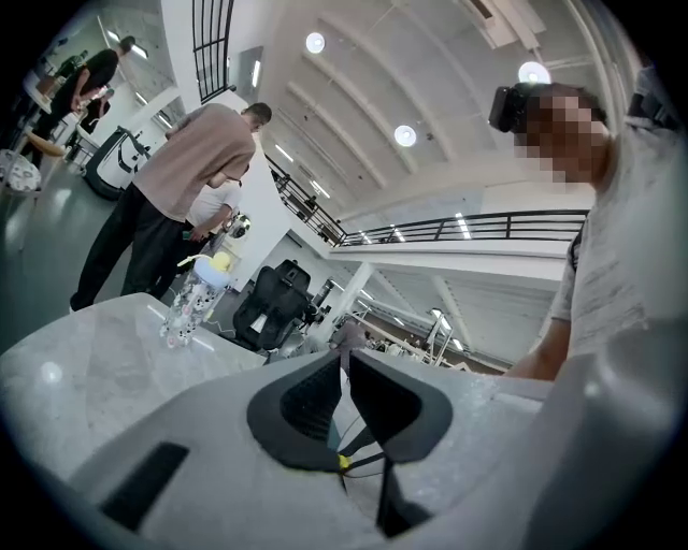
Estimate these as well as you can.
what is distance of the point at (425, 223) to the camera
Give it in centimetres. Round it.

354 centimetres

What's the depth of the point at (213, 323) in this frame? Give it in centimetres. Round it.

171 centimetres

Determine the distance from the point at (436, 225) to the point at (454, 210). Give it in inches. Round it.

48 inches

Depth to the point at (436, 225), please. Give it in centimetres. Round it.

333 centimetres

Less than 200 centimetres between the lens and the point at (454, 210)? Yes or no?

no

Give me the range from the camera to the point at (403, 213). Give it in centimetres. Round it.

497 centimetres

